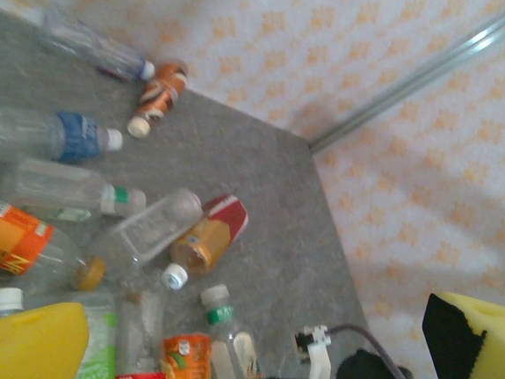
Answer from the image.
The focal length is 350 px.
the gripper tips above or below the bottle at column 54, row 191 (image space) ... below
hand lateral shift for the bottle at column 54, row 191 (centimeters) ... left: 22.8
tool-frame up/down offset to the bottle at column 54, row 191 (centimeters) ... down: 10.6
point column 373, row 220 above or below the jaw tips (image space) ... above
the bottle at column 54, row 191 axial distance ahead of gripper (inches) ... 10.8
